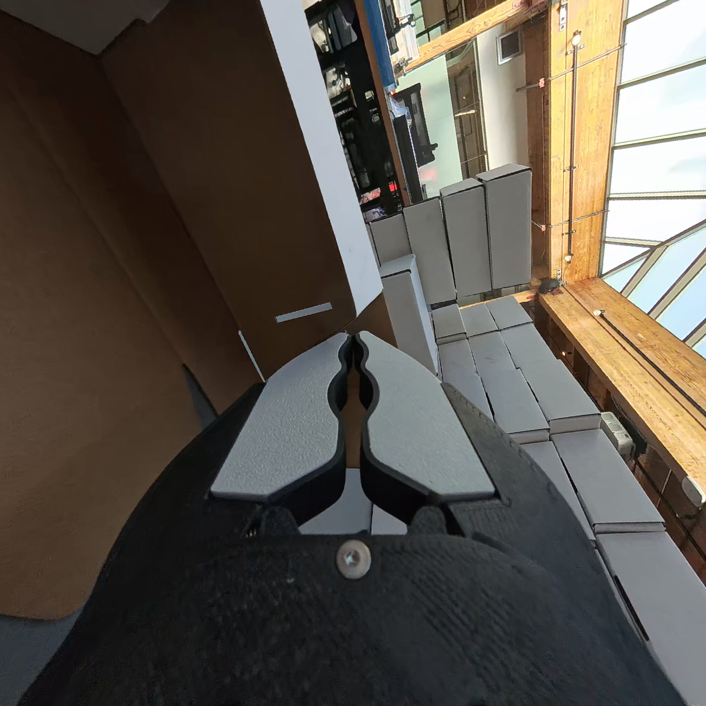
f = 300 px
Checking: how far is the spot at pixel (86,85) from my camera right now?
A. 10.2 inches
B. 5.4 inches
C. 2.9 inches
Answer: B
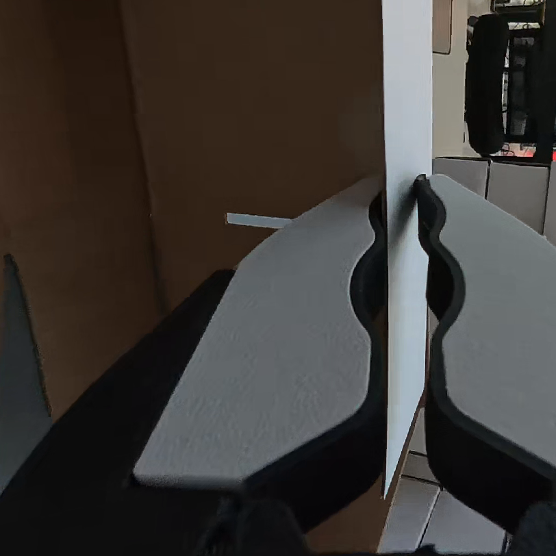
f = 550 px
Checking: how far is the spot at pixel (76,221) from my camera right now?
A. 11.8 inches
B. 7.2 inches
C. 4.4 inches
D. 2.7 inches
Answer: B
